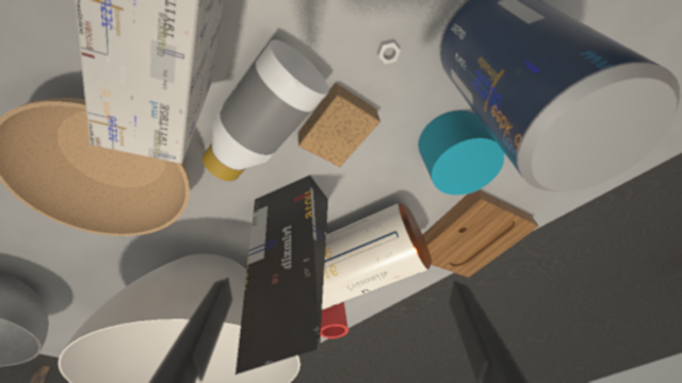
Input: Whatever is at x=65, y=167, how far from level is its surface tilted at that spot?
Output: approx. 42 degrees
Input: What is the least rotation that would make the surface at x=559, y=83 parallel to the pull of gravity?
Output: approx. 0 degrees
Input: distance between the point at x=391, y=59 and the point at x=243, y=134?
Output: approx. 4.3 inches
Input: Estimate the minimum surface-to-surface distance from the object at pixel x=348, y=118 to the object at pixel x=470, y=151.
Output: approx. 1.8 inches
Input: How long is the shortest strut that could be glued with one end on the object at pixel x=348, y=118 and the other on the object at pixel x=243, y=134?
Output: approx. 0.4 inches
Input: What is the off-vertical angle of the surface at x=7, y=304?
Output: approx. 9 degrees
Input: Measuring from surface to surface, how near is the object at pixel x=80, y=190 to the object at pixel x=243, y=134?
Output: approx. 0.5 inches
